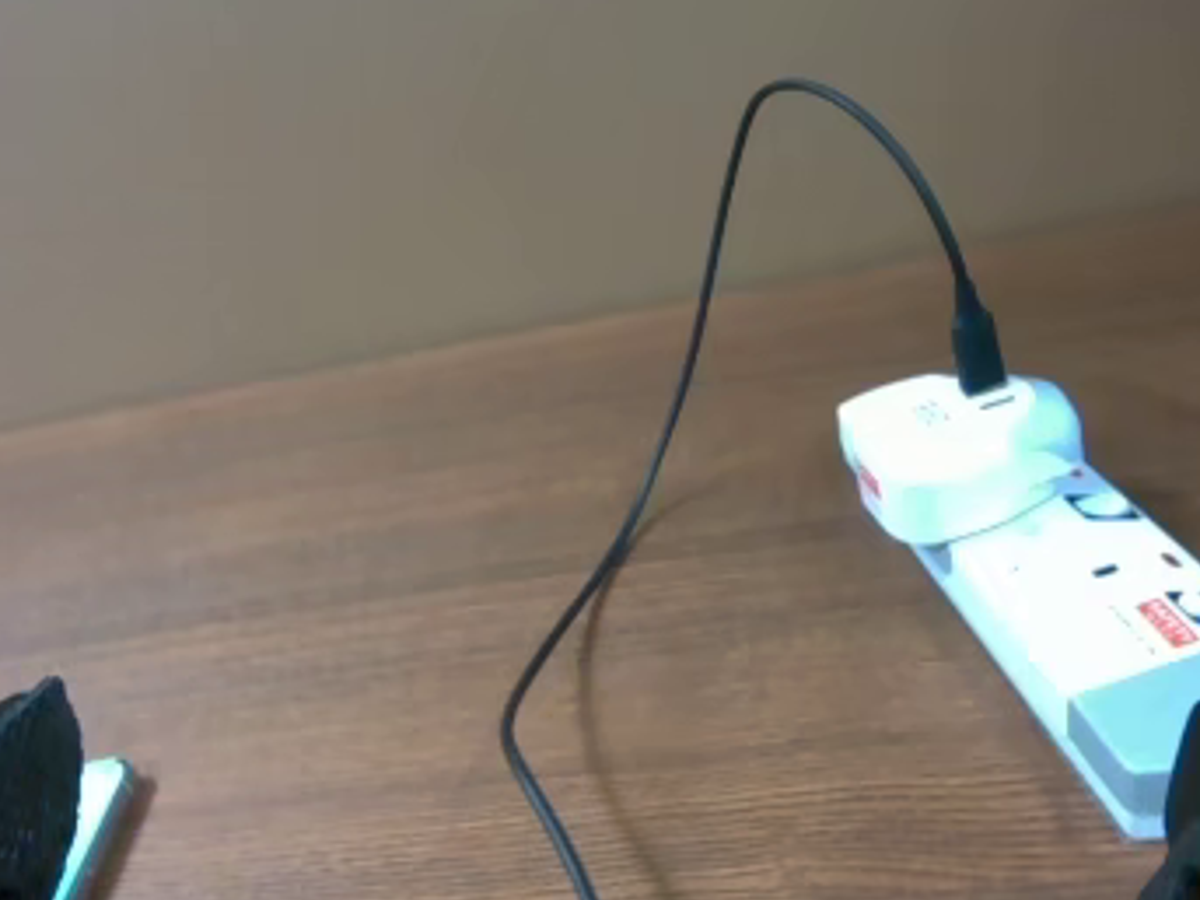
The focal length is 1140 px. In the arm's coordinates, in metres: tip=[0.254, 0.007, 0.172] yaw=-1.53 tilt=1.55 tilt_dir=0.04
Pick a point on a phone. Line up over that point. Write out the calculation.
Phone: pixel (113, 789)
Where the gripper would land: below the image
Error right in the image: about -0.215 m
Error up in the image: about 0.198 m
Image right, in the arm's axes = (cos(yaw), sin(yaw)) = (cos(-1.53), sin(-1.53)) = (0.041, -0.999)
Image up, in the arm's axes = (-sin(yaw), cos(yaw)) = (0.999, 0.041)
Move = error right * image right + error up * image up = -0.215 * (0.041, -0.999) + 0.198 * (0.999, 0.041) = (0.189, 0.223) m
New position = tip + move = (0.254, 0.007) + (0.189, 0.223) = (0.443, 0.230) m
Distance to move = sqrt(0.189^2 + 0.223^2) = 0.292 m
Already lined up (within 0.02 m)? 0.292 >= 0.02, so no
